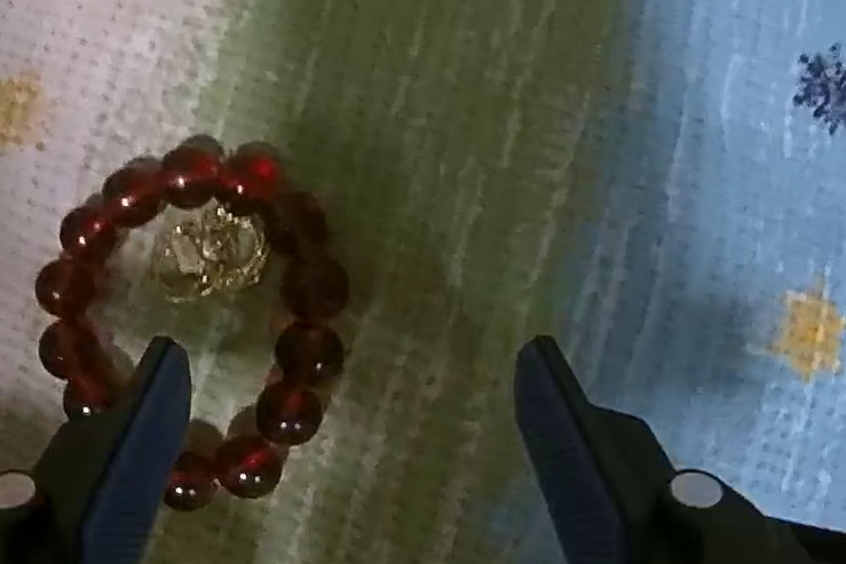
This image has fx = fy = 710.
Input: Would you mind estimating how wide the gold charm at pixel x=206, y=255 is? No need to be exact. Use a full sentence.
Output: Measured across, the gold charm at pixel x=206, y=255 comes to 2 centimetres.
